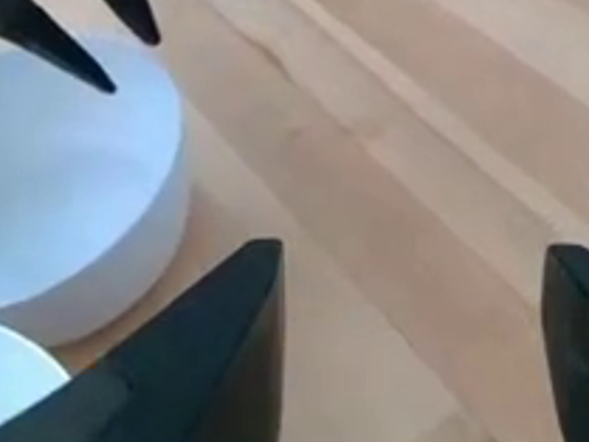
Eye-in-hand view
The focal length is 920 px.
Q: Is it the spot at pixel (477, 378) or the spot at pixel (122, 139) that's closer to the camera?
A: the spot at pixel (477, 378)
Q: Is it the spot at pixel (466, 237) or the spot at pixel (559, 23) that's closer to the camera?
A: the spot at pixel (466, 237)
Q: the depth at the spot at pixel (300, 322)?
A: 39.0 centimetres
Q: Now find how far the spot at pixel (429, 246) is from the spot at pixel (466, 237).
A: 1.6 centimetres
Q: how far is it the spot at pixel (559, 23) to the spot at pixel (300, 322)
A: 21.1 centimetres
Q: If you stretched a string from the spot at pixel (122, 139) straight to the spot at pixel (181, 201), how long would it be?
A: 4.8 centimetres
